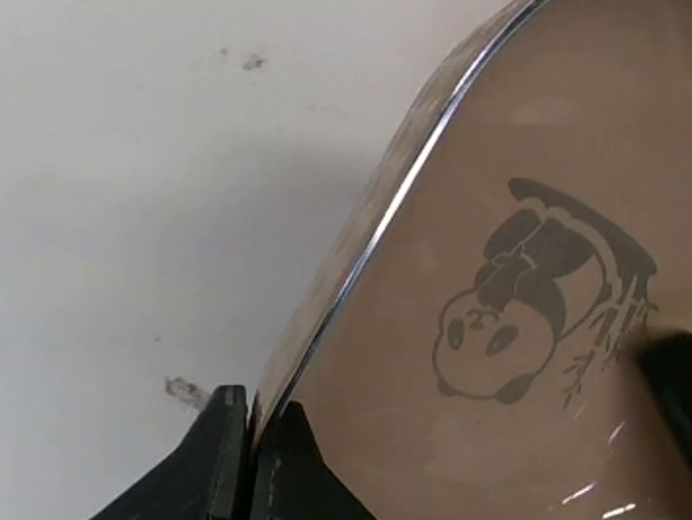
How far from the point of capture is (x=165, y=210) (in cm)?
36.1

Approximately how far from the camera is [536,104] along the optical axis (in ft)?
0.53

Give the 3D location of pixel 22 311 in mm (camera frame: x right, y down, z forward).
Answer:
(-142, 23, 328)

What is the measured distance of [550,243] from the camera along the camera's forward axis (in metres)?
0.17

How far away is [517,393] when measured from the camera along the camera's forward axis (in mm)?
181

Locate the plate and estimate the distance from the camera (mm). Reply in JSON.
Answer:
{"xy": [585, 241], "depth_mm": 176}

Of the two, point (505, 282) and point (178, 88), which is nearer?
point (505, 282)

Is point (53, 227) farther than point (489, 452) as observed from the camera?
Yes

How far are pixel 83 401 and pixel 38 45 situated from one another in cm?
16.0

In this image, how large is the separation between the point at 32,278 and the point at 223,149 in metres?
0.11

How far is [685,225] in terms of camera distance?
0.19 m

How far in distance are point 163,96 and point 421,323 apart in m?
0.24

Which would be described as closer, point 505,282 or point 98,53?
point 505,282

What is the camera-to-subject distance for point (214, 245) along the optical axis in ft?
1.22

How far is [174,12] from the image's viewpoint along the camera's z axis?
36.8cm

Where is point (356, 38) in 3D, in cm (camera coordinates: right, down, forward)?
(0.5, -11.5, 41.4)

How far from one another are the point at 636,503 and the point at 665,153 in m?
0.09

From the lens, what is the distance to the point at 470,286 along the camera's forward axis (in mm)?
168
